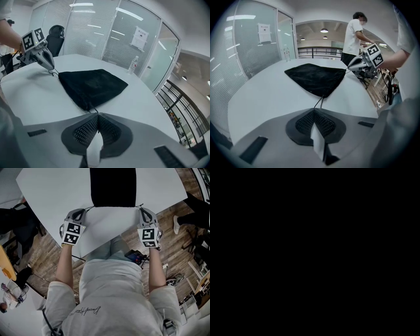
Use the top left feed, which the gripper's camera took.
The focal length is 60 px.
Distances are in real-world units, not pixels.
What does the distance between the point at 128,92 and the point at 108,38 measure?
1.295 metres

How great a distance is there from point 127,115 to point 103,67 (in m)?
0.463

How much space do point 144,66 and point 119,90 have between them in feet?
4.904

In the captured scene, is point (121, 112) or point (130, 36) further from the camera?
point (130, 36)

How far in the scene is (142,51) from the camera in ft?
3.872

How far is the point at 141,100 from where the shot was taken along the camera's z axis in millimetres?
283

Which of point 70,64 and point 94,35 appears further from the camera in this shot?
point 94,35

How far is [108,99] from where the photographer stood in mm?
202

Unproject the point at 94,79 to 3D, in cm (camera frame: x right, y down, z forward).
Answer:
(-5.1, -2.2, 28.5)

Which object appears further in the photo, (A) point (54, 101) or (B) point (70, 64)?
(B) point (70, 64)

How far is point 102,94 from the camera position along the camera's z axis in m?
0.212

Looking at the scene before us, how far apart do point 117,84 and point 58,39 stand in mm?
1019

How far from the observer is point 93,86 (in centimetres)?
23.1

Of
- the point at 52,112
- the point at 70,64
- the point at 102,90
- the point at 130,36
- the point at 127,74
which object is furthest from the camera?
the point at 130,36

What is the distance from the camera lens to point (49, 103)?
116mm

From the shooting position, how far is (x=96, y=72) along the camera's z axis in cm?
36.4

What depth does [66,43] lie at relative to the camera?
1.134m

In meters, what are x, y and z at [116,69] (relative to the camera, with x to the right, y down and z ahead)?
(0.127, -0.166, 0.658)

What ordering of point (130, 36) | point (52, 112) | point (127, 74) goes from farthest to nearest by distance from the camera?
1. point (130, 36)
2. point (127, 74)
3. point (52, 112)

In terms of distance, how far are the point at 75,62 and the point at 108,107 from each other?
0.454m

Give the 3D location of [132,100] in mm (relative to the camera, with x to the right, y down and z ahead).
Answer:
(130, 75, 262)

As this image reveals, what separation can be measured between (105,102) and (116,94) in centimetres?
6.4

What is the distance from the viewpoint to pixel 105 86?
268 mm
